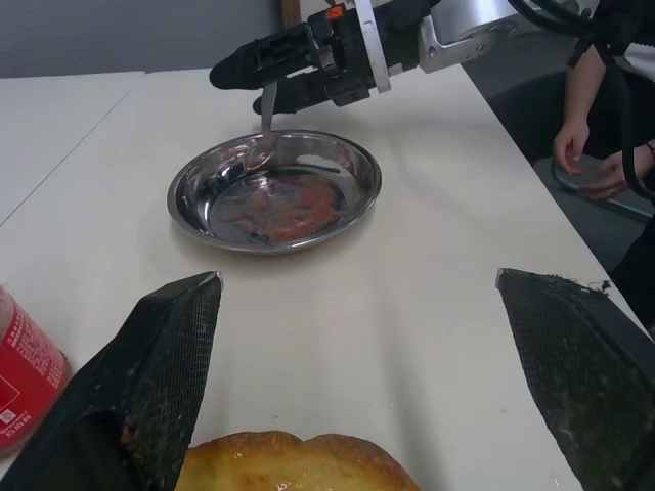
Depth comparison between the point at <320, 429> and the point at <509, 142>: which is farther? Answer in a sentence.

The point at <509, 142> is deeper.

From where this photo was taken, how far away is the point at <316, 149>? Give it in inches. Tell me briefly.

12.0 inches, roughly.

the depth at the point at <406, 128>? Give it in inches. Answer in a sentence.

It's roughly 14.2 inches from the lens.

